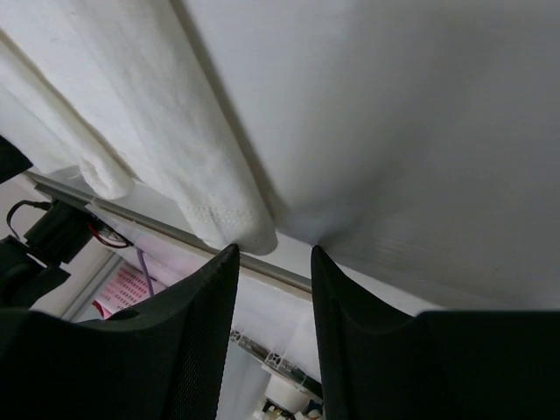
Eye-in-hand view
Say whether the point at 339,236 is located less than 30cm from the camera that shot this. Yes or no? Yes
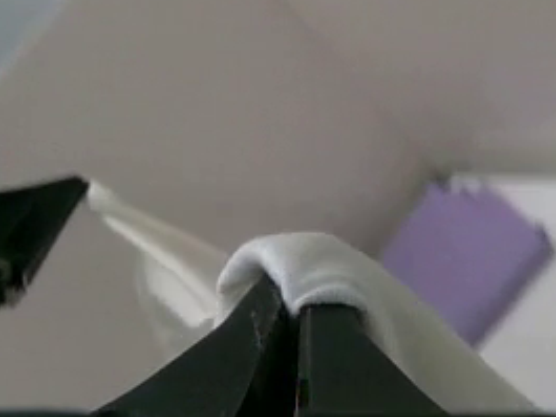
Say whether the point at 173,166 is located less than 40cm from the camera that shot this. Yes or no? No
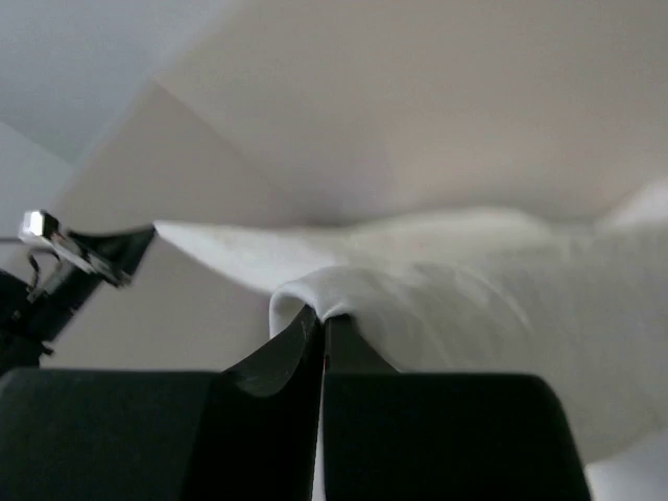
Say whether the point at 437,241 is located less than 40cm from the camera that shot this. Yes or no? No
